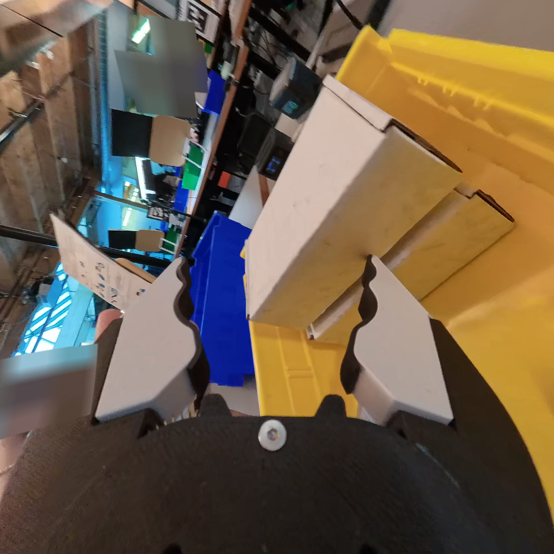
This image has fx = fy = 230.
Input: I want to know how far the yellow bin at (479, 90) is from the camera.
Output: about 4.0 in
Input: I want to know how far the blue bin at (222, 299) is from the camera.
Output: about 15.0 in
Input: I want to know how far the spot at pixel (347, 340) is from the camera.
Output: about 8.6 in
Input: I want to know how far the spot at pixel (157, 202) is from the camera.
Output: about 73.5 in
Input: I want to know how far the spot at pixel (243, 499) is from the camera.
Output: about 1.6 in
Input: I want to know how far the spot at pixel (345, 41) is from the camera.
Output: about 12.6 in
